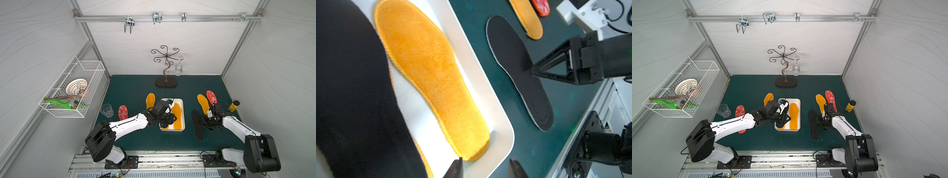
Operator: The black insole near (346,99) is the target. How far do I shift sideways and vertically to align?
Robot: left 0.132 m, up 0.024 m
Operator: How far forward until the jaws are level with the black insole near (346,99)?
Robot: 0.049 m
